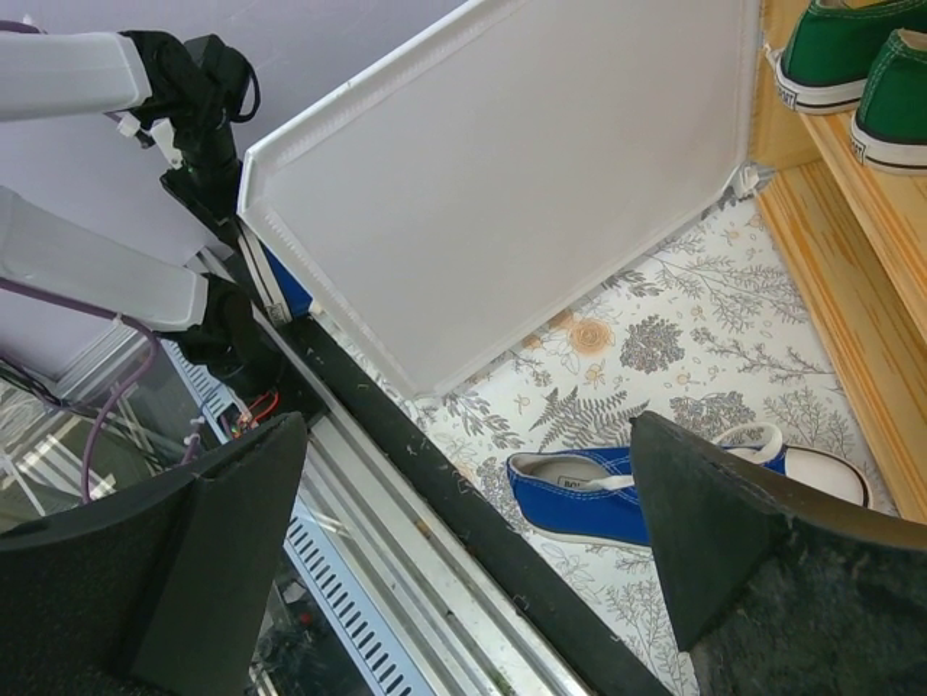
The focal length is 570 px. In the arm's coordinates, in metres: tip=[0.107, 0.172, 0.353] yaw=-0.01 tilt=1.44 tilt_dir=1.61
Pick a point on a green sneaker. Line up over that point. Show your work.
Green sneaker: pixel (890, 123)
Where the gripper would land: (623, 608)
Gap right in the image ≈ 0.218 m
Gap up in the image ≈ 0.240 m
Image right, in the arm's axes = (cos(yaw), sin(yaw)) = (cos(-0.01), sin(-0.01)) = (1.000, -0.010)
Image up, in the arm's axes = (-sin(yaw), cos(yaw)) = (0.010, 1.000)
Move = gap right * image right + gap up * image up = 0.218 * (1.000, -0.010) + 0.240 * (0.010, 1.000) = (0.220, 0.238) m
New position = tip + move = (0.107, 0.172) + (0.220, 0.238) = (0.327, 0.410) m
Distance to move = sqrt(0.220^2 + 0.238^2) = 0.324 m
Lined up before moving (within 0.02 m)? 0.324 >= 0.02, so no
